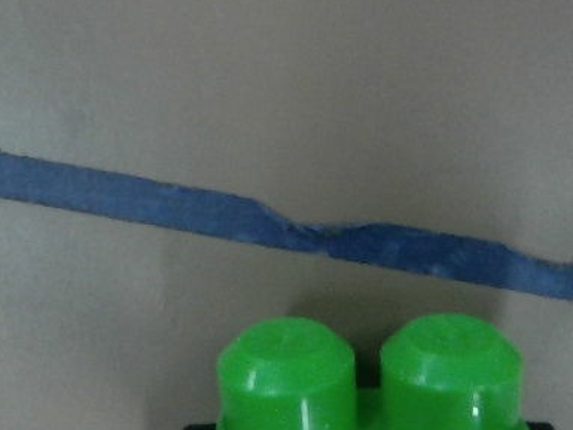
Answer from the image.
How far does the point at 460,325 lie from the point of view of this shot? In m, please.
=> Roughly 0.130 metres
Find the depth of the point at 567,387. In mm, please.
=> Roughly 152 millimetres
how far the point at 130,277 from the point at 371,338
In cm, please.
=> Roughly 5.5 centimetres
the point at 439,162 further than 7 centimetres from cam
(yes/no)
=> Yes
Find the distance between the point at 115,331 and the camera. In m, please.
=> Roughly 0.159 metres
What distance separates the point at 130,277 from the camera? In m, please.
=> Roughly 0.155 metres
